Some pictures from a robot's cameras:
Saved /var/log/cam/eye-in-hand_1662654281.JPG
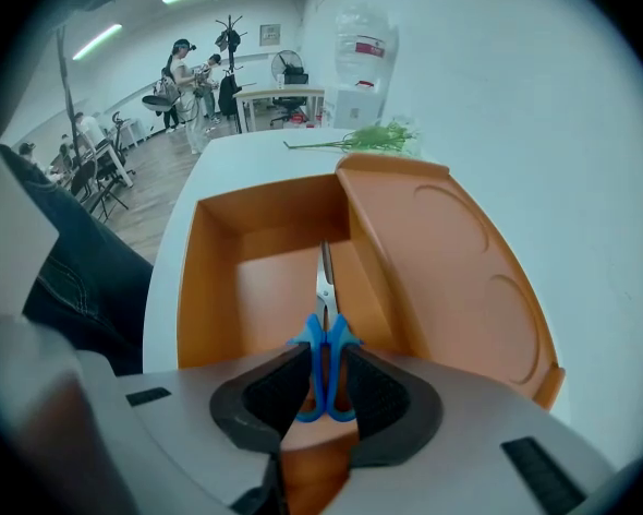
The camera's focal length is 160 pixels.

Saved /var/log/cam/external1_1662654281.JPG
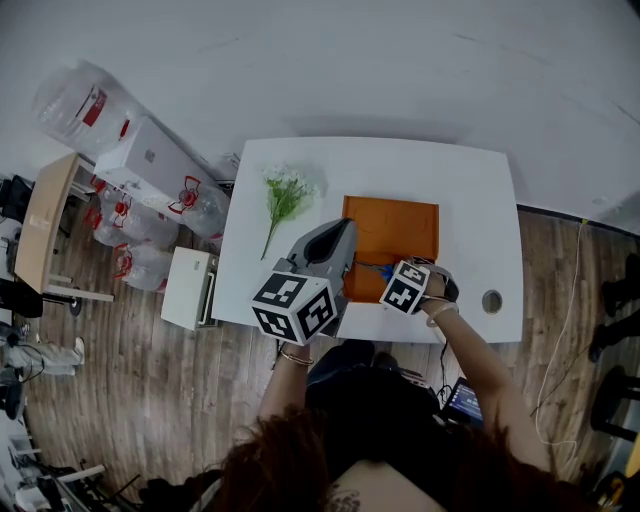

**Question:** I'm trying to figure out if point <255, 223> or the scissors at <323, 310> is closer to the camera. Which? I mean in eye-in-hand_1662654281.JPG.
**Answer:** the scissors at <323, 310>

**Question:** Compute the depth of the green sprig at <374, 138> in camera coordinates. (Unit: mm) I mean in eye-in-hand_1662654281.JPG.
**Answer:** roughly 267 millimeters

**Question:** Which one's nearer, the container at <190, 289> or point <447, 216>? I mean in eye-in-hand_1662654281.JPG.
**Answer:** the container at <190, 289>

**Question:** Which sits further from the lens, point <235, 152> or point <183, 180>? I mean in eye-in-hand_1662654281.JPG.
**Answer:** point <183, 180>

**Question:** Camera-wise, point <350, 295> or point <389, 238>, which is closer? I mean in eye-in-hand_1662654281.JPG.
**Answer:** point <389, 238>

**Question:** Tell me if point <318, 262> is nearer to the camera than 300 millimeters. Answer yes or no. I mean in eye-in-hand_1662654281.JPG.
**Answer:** yes

